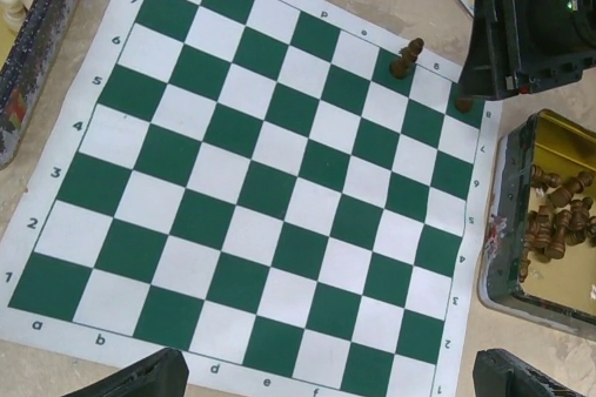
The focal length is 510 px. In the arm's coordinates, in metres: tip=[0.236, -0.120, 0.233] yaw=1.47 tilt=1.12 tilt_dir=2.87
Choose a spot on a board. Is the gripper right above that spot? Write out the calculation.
Board: at (246, 229)
Going straight down, the gripper lands at: (241, 386)
Gap right in the picture ≈ -0.004 m
Gap up in the picture ≈ 0.112 m
Picture right, in the arm's axes = (cos(yaw), sin(yaw)) = (cos(1.47), sin(1.47)) = (0.101, 0.995)
Picture up, in the arm's axes = (-sin(yaw), cos(yaw)) = (-0.995, 0.101)
Move = gap right * picture right + gap up * picture up = -0.004 * (0.101, 0.995) + 0.112 * (-0.995, 0.101) = (-0.112, 0.007) m
Goal = tip + move = (0.236, -0.120) + (-0.112, 0.007) = (0.124, -0.113) m
Length of the move = sqrt((-0.112)^2 + 0.007^2) = 0.112 m
Lined up (within 0.02 m)? 0.112 >= 0.02, so no
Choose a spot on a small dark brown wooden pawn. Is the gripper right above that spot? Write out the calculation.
Small dark brown wooden pawn: at (557, 246)
Going straight down, the gripper lands at: (241, 386)
Gap right in the picture ≈ 0.267 m
Gap up in the picture ≈ 0.126 m
Picture right, in the arm's axes = (cos(yaw), sin(yaw)) = (cos(1.47), sin(1.47)) = (0.101, 0.995)
Picture up, in the arm's axes = (-sin(yaw), cos(yaw)) = (-0.995, 0.101)
Move = gap right * picture right + gap up * picture up = 0.267 * (0.101, 0.995) + 0.126 * (-0.995, 0.101) = (-0.098, 0.278) m
Goal = tip + move = (0.236, -0.120) + (-0.098, 0.278) = (0.138, 0.158) m
Length of the move = sqrt((-0.098)^2 + 0.278^2) = 0.295 m
Lined up (within 0.02 m)? 0.295 >= 0.02, so no
